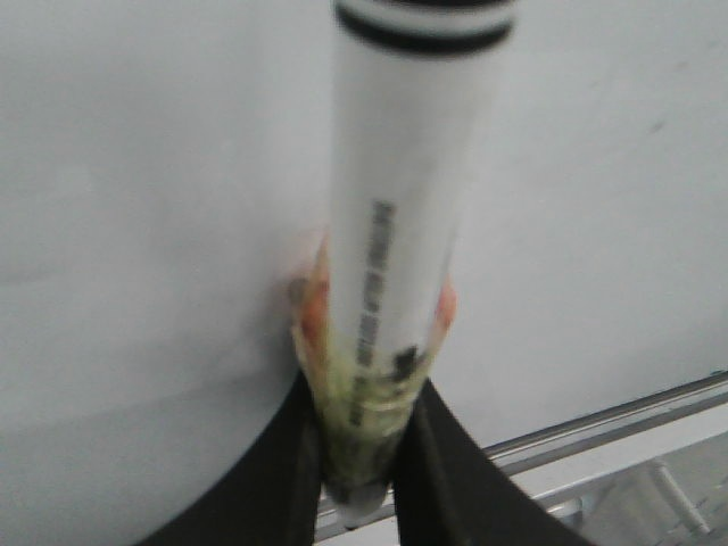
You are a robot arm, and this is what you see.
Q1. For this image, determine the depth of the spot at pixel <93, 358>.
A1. 10.2 cm

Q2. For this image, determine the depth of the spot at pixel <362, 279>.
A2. 7.2 cm

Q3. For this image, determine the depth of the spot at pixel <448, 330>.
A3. 13.1 cm

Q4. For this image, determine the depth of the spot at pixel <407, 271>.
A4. 7.0 cm

